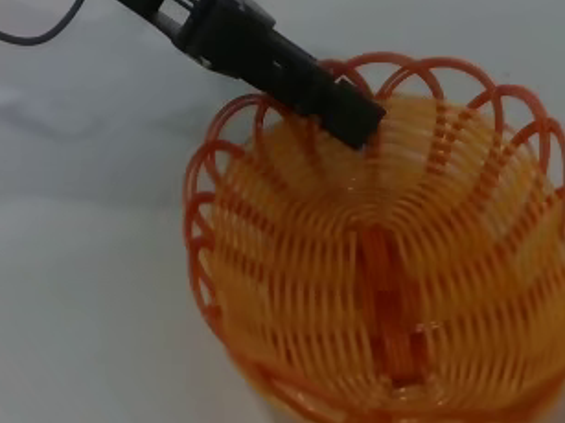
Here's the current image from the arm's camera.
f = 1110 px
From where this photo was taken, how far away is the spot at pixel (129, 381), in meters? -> 0.355 m
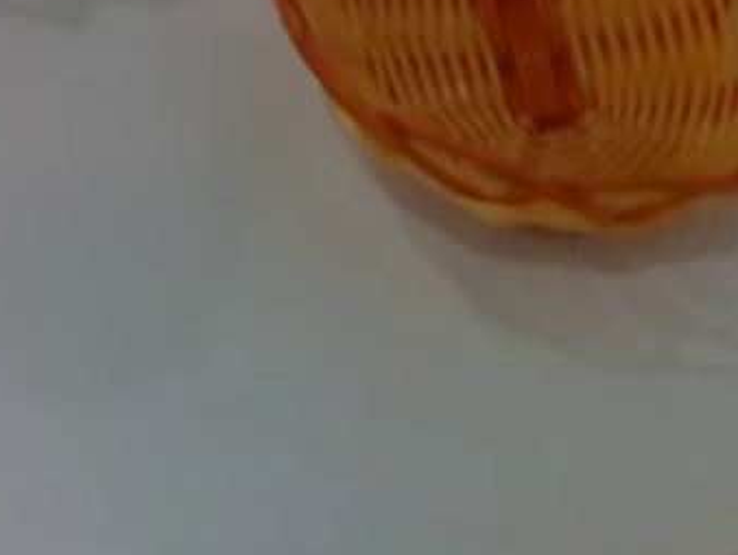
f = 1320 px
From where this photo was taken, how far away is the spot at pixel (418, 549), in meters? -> 0.251 m
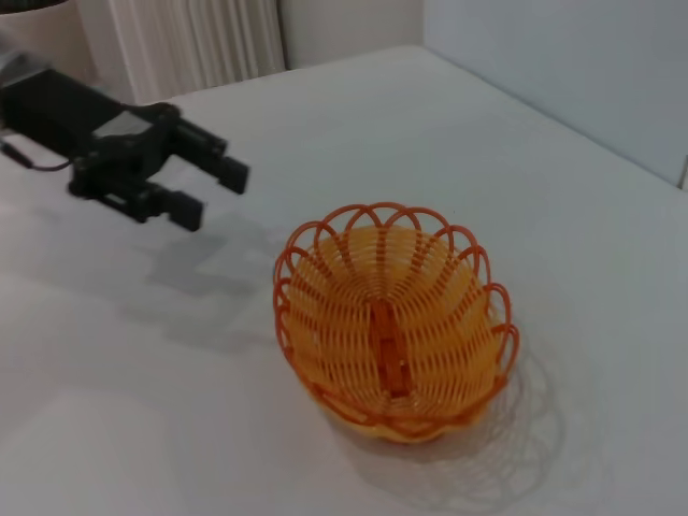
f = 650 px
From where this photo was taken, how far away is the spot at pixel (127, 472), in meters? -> 0.322 m
